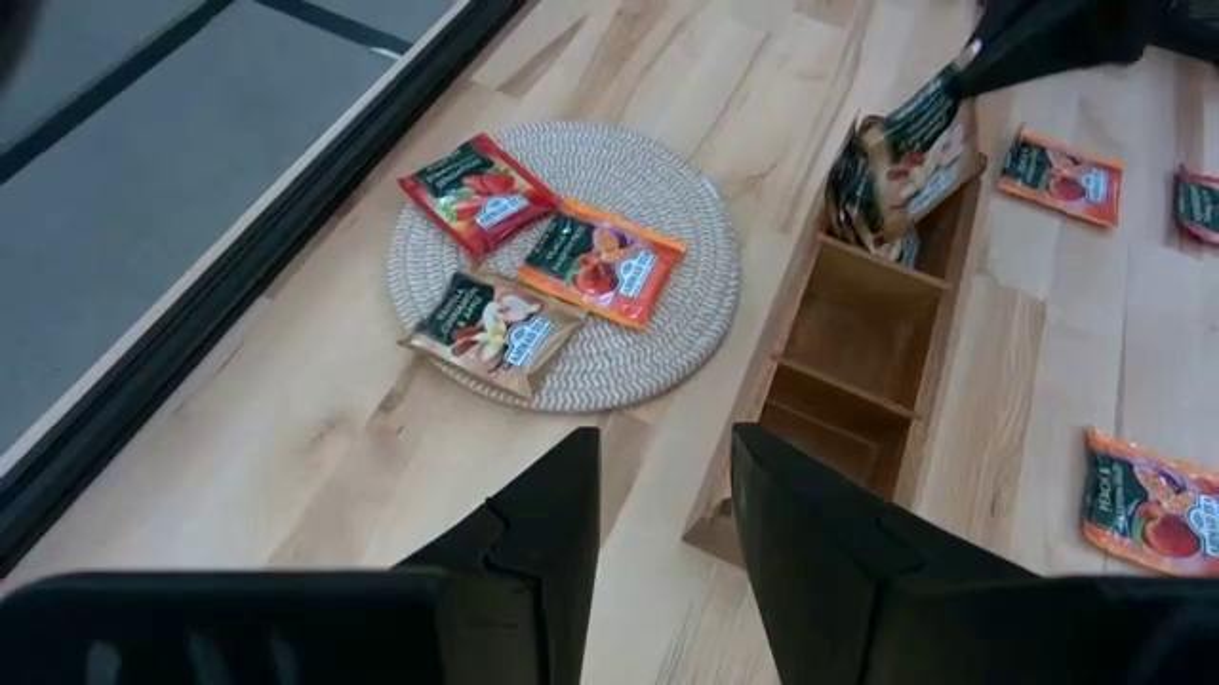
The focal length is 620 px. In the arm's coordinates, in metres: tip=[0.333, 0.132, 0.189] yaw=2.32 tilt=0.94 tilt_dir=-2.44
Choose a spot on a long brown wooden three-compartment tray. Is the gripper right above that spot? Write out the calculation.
Long brown wooden three-compartment tray: at (840, 389)
Spot straight below the gripper: (612, 633)
Error right in the image ≈ 0.101 m
Error up in the image ≈ 0.094 m
Image right, in the arm's axes = (cos(yaw), sin(yaw)) = (cos(2.32), sin(2.32)) = (-0.681, 0.732)
Image up, in the arm's axes = (-sin(yaw), cos(yaw)) = (-0.732, -0.681)
Move = error right · image right + error up · image up = 0.101 · (-0.681, 0.732) + 0.094 · (-0.732, -0.681) = (-0.138, 0.010) m
New position = tip + move = (0.333, 0.132) + (-0.138, 0.010) = (0.195, 0.142) m
Distance to move = √((-0.138)² + 0.010²) = 0.138 m
Lined up (within 0.02 m)? 0.138 ≥ 0.02, so no
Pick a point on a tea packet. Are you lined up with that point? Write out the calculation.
Tea packet: at (498, 330)
Spot straight below the gripper: (612, 633)
Error right in the image ≈ -0.060 m
Error up in the image ≈ 0.139 m
Image right, in the arm's axes = (cos(yaw), sin(yaw)) = (cos(2.32), sin(2.32)) = (-0.681, 0.732)
Image up, in the arm's axes = (-sin(yaw), cos(yaw)) = (-0.732, -0.681)
Move = error right · image right + error up · image up = -0.060 · (-0.681, 0.732) + 0.139 · (-0.732, -0.681) = (-0.061, -0.139) m
New position = tip + move = (0.333, 0.132) + (-0.061, -0.139) = (0.272, -0.007) m
Distance to move = √((-0.061)² + (-0.139)²) = 0.152 m
Lined up (within 0.02 m)? 0.152 ≥ 0.02, so no
